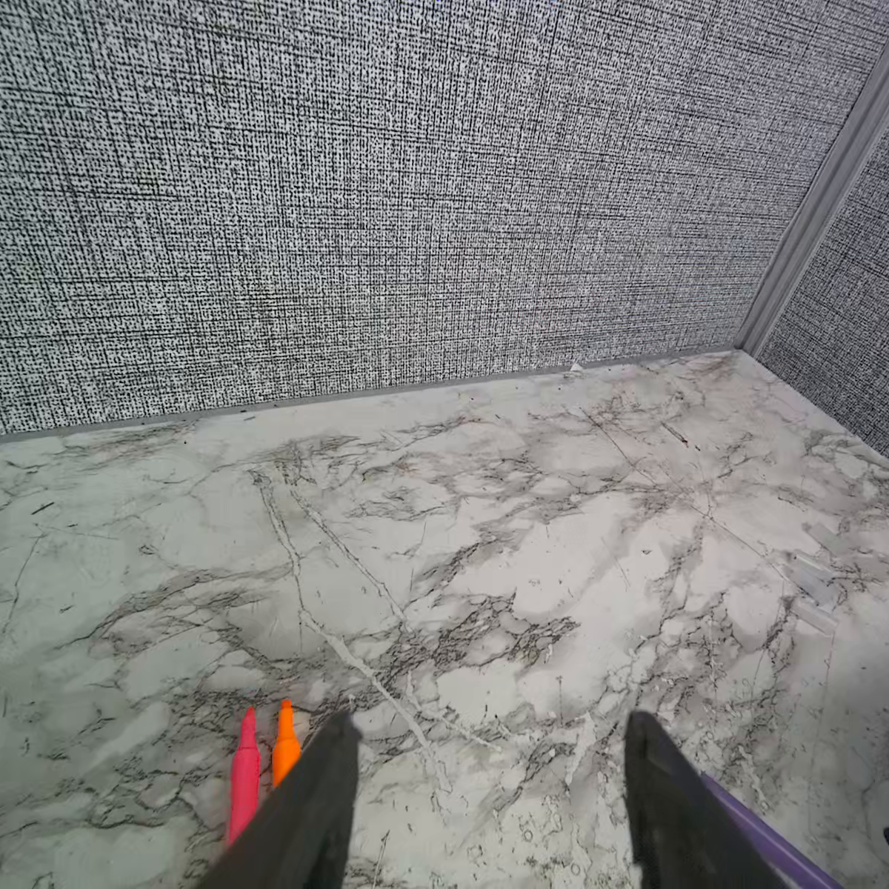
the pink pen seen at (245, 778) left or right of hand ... left
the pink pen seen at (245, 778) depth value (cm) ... 27.6
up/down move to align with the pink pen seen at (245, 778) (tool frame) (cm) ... 18.7 down
